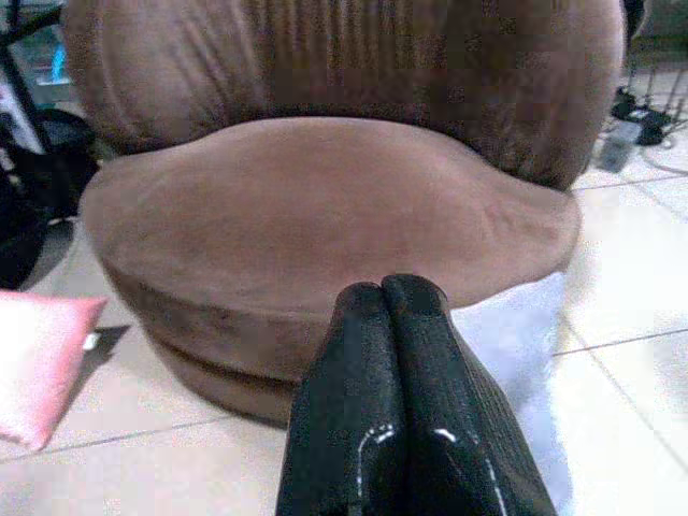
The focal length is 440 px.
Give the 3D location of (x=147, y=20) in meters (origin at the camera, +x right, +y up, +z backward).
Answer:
(-0.319, 0.380, -0.698)

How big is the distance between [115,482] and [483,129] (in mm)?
826

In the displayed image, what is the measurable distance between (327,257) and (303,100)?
1.514 feet

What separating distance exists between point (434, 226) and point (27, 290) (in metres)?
1.014

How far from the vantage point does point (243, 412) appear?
78.1cm

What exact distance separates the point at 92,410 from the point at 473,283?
0.718 meters

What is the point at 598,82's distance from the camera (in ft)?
1.873

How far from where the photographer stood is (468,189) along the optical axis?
61.8 centimetres

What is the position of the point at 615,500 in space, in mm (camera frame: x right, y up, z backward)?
(413, -373, -669)

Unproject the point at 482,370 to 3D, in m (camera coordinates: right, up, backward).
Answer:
(0.021, -0.017, -0.067)

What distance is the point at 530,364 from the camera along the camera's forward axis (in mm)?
462

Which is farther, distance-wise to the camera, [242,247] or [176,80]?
[176,80]

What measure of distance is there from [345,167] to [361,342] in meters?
0.589

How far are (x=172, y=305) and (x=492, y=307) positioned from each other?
384 millimetres

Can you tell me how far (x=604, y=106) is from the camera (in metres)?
0.585

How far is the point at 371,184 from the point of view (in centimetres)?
60.3

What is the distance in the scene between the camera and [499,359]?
17.63 inches

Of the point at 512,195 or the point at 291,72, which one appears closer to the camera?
the point at 512,195

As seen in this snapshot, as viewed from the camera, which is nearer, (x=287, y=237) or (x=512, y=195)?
(x=287, y=237)

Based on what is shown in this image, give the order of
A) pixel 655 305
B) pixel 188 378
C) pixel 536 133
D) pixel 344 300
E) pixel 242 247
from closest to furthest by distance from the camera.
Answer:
1. pixel 344 300
2. pixel 242 247
3. pixel 536 133
4. pixel 188 378
5. pixel 655 305

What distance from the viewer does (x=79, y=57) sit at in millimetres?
669

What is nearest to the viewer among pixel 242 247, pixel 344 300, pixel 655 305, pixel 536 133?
pixel 344 300

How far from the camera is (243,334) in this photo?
1.765ft
